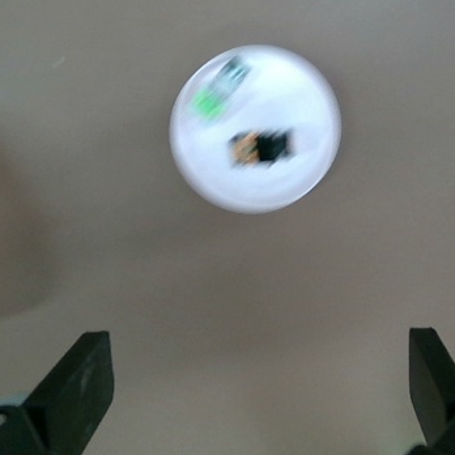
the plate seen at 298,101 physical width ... 8.0 inches.
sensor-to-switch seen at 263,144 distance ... 22.9 inches.
